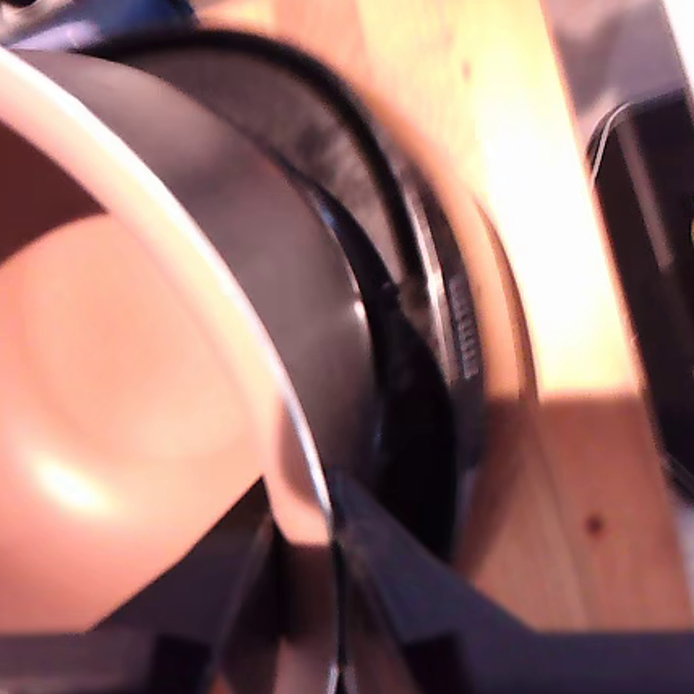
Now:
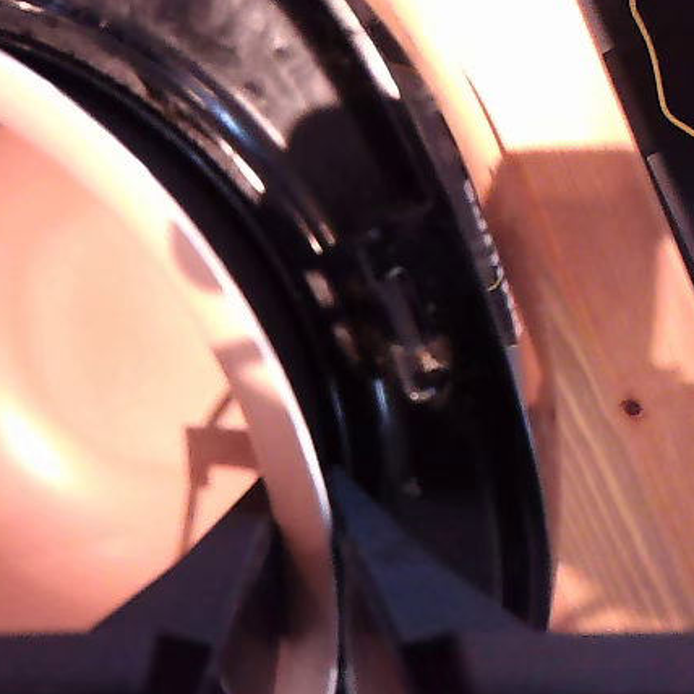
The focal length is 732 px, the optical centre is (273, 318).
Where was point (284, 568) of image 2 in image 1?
on the gripper
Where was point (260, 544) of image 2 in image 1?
on the gripper
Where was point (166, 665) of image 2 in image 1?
on the gripper
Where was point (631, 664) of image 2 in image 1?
on the gripper
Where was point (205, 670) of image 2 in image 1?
on the gripper
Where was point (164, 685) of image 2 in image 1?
on the gripper
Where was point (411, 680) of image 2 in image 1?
on the gripper
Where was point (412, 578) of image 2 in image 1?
on the gripper
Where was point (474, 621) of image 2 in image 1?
on the gripper
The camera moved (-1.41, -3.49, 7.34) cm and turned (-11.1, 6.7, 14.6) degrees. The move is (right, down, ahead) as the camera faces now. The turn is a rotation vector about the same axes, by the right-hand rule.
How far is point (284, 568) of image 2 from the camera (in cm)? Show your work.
Same point in image 1: it moves with the camera, so can't triangulate
Depth by eye ~ 11.1 cm
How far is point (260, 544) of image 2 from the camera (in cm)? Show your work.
Same point in image 1: it moves with the camera, so can't triangulate
Depth by eye ~ 10.1 cm
